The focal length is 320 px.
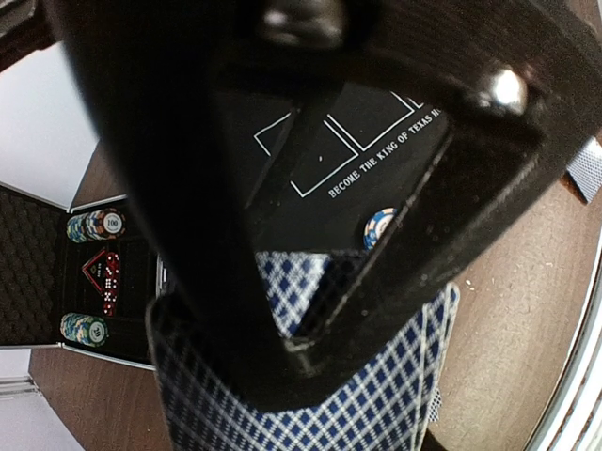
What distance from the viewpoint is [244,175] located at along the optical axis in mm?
329

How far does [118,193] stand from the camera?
400 millimetres

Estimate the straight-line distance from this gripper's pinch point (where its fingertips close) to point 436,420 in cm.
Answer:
21.5

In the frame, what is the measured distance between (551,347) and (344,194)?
249 millimetres

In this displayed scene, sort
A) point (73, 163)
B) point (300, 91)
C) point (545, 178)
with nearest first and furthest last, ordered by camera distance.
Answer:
point (545, 178) < point (300, 91) < point (73, 163)

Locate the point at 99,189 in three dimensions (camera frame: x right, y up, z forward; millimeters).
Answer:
(-329, 70, 415)

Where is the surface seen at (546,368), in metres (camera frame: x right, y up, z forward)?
(0.216, -0.123, 0.216)

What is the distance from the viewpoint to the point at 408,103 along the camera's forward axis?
0.301m

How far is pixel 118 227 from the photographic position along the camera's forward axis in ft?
1.186

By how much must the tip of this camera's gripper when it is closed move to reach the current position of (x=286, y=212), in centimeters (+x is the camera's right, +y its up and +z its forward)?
(-2.4, 7.4, 21.6)

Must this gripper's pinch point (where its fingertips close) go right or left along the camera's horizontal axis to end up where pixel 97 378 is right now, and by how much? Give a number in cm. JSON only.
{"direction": "left", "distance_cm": 30.2}

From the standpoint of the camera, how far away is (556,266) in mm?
232

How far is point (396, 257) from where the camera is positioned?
46mm

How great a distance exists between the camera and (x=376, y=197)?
11.45 inches

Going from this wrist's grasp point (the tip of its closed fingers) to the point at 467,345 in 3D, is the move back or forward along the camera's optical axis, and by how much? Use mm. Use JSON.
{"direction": "forward", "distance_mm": 150}

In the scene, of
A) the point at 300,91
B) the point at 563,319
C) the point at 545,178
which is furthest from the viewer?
the point at 563,319

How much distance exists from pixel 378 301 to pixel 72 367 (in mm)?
531

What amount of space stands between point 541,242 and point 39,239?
0.603 meters

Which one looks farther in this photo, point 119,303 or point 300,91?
point 119,303

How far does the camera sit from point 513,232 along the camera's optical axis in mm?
251

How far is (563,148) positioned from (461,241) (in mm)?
20

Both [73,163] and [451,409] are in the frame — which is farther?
[73,163]

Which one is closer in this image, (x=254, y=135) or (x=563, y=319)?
(x=563, y=319)

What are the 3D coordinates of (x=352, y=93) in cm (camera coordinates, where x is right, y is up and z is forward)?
(4.7, 15.5, 32.3)

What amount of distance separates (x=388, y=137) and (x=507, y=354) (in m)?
0.237

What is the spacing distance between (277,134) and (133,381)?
35.0 centimetres

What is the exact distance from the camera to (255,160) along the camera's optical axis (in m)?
0.330
